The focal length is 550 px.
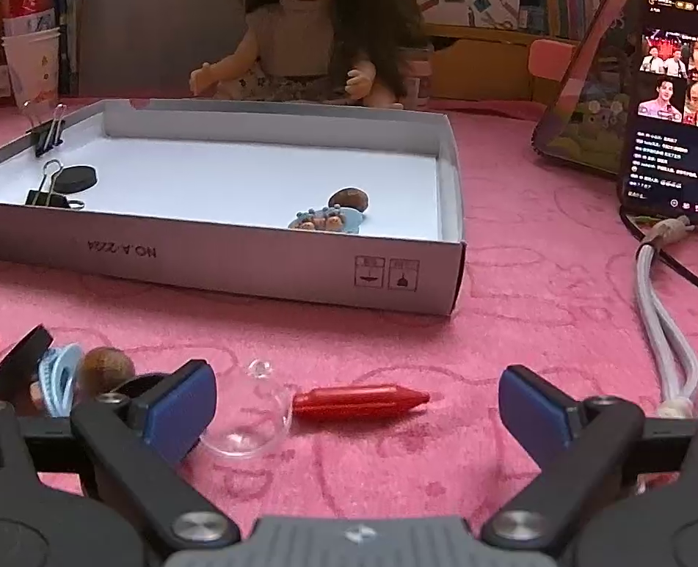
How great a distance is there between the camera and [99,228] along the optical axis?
23.2 cm

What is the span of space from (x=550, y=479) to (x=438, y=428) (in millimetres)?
111

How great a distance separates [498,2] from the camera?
52.7cm

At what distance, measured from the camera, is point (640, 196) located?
0.332m

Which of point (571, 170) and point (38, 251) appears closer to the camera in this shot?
point (38, 251)

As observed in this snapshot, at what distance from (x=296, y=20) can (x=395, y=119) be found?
0.174 metres

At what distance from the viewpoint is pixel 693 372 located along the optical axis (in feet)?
0.590

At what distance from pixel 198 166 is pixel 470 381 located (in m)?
0.269

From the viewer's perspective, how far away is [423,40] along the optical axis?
50.7cm

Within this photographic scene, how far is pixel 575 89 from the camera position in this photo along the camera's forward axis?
0.383 m

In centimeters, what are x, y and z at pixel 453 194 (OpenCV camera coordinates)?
(5.5, -4.6, 28.2)

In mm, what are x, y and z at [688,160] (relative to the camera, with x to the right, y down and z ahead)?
(228, -79, 310)

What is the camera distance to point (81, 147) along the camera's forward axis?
16.10 inches

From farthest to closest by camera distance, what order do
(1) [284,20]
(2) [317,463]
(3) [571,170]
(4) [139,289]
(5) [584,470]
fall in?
(1) [284,20] → (3) [571,170] → (4) [139,289] → (2) [317,463] → (5) [584,470]

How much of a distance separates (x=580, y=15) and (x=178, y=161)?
468mm

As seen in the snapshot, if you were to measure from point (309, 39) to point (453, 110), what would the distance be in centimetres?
17.6

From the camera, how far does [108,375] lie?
173mm

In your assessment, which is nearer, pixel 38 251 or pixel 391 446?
pixel 391 446

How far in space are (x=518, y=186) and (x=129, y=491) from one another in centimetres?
35.8

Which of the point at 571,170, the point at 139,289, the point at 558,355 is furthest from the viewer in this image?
the point at 571,170

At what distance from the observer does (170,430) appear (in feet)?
0.349

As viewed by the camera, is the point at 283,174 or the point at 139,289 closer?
the point at 139,289

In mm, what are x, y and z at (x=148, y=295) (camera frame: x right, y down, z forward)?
(-91, 7, 237)
